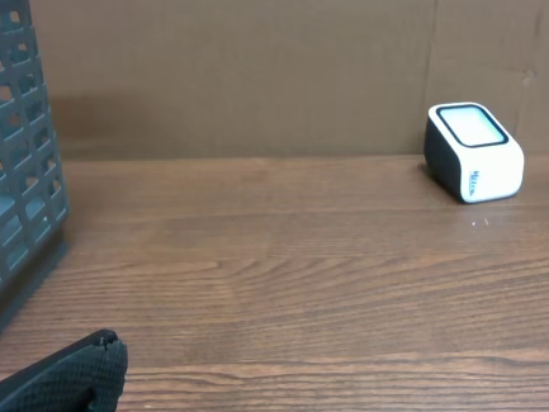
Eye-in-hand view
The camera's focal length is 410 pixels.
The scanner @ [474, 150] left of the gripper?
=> No.
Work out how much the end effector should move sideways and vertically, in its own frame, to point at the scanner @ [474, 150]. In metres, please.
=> Right: 0.161 m, then down: 0.080 m.
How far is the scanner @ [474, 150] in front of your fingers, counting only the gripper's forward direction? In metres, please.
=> 0.393 m.
